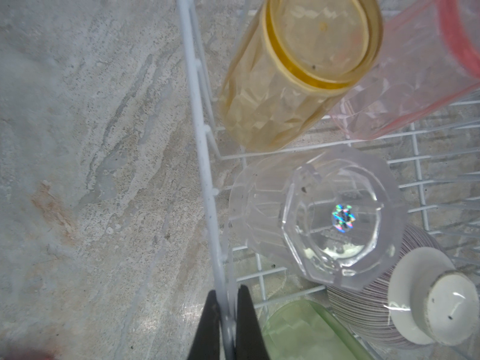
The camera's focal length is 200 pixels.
If the robot shifts sideways to the camera's left, does it go away from or toward the pink tumbler @ (448, 49)?
A) away from
B) toward
A
Seen from the wrist camera, should the robot steer its gripper left or right to retreat from the pink tumbler @ (448, 49)?
A) right
B) left
B
